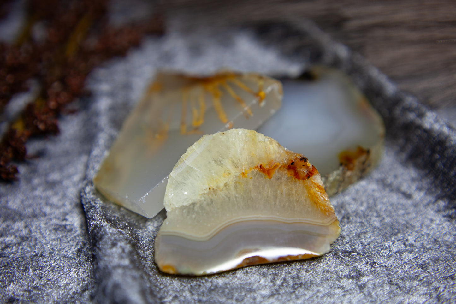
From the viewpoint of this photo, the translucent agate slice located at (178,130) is 108 mm away.
